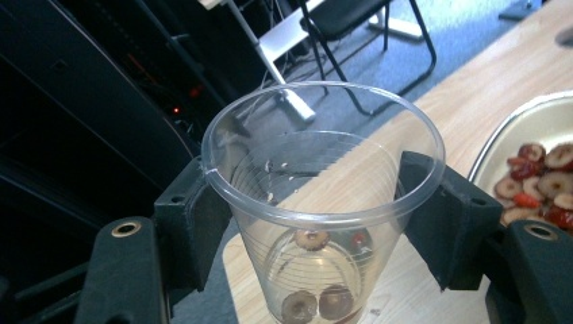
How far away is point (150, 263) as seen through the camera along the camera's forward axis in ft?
0.19

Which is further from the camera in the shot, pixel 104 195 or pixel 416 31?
pixel 416 31

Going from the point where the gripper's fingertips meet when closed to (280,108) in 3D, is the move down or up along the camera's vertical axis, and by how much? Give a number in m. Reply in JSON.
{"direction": "up", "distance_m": 0.030}

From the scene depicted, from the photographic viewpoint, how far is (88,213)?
1068mm

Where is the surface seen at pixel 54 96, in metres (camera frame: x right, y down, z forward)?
(-0.860, -0.245, 1.079)

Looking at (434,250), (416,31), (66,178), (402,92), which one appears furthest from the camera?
(416,31)

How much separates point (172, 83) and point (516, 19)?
1817 millimetres

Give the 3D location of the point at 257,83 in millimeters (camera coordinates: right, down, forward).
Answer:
(-207, -565, 2089)

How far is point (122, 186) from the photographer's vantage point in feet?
4.14

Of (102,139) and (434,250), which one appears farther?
(102,139)

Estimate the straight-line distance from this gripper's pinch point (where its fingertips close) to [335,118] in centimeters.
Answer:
3.2

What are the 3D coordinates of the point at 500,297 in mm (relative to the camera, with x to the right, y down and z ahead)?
(48, 31, 65)

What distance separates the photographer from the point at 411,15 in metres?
1.73

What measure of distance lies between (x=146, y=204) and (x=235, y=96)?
3.367ft

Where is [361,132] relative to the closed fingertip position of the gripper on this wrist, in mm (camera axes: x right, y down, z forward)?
(22, -20, 11)

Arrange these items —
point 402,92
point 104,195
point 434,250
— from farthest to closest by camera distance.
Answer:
point 402,92, point 104,195, point 434,250

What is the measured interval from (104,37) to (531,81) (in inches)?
73.01

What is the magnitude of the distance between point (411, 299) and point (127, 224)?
0.28 metres

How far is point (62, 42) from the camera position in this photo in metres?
0.98

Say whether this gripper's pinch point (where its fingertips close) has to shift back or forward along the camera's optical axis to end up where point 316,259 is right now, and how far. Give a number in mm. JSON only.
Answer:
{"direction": "back", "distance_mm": 35}

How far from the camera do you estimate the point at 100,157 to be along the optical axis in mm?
1176

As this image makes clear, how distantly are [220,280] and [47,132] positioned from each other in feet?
2.79

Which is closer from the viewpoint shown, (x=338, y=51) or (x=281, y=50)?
(x=281, y=50)

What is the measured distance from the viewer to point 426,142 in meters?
0.09

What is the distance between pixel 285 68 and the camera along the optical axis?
206.6 cm

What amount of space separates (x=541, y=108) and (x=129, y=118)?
126.2cm

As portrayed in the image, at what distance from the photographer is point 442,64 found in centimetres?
135.9
